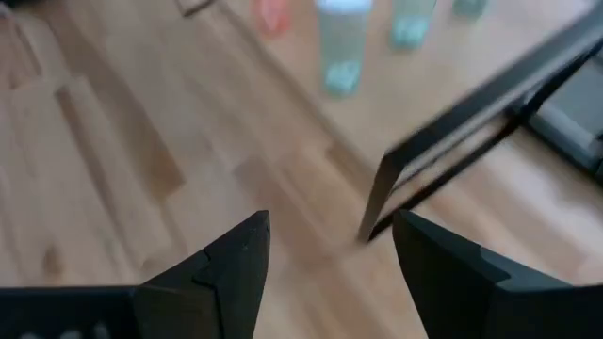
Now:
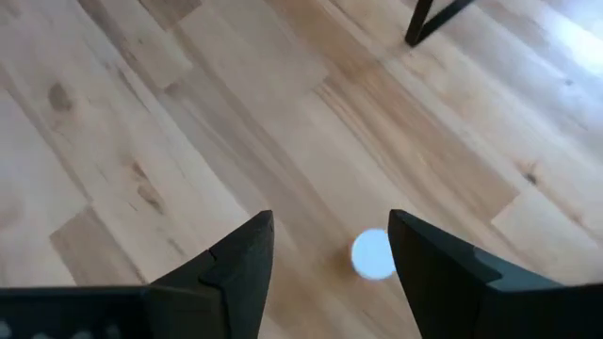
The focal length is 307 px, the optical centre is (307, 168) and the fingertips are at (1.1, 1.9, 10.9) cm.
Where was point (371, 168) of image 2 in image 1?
out of view
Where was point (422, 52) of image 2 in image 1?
[372, 251]
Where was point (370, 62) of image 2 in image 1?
[326, 258]
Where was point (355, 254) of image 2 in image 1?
out of view
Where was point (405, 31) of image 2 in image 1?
[357, 229]
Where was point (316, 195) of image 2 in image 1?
out of view
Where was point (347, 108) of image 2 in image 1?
[300, 305]
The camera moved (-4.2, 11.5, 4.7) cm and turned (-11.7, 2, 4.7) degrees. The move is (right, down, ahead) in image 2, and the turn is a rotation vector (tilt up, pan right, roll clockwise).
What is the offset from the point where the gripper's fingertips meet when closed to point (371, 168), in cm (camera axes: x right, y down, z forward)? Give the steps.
Same point in image 1: out of view, so can't triangulate
Estimated depth ≈ 24.0 cm
Right of the camera = (x − centre x) × depth / focal length = (371 − 307) × 24.0 / 307 = 5.0 cm
Down from the camera = (y − centre y) × depth / focal length = (168 − 168) × 24.0 / 307 = 0.0 cm
From the fingertips = (right, down, depth) − fingertips = (5.0, 0.0, 24.0) − (1.1, 1.9, 10.9) = (3.9, -1.9, 13.1) cm
Is that point where the fingertips would close? no
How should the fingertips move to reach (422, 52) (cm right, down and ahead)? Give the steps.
Same point in image 1: (372, 251)
Lens distortion: small
With the camera's turn undone = (372, 251) rotated by (11.7, -2, -4.7) degrees = (363, 181)
Disparity in y = 181 − 52 = 129 px
Pixels from centre = 181 − 168 = 13 px
Depth = (focal length × move down − pixels from centre × move ahead) / disparity = (307 × 11.5 − 13 × 4.7) / 129 = (3530.5 − 61.1) / 129 = 3469.4 / 129 = 26.9 cm
Right of the camera ≈ 10.2 cm
Down from the camera ≈ -10.3 cm
From the fingertips = (right, down, depth) − fingertips = (10.2, -10.3, 26.9) − (1.1, 1.9, 10.9) = (9.1, -12.2, 16.0) cm
Is that point where the fingertips would close? no
